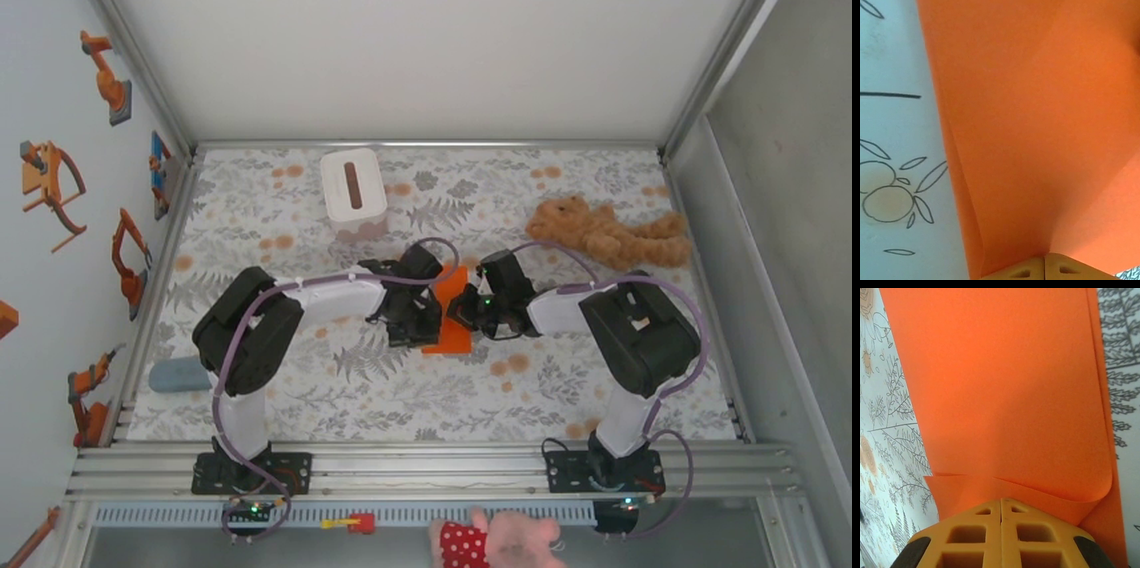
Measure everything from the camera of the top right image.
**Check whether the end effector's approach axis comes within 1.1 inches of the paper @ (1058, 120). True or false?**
False

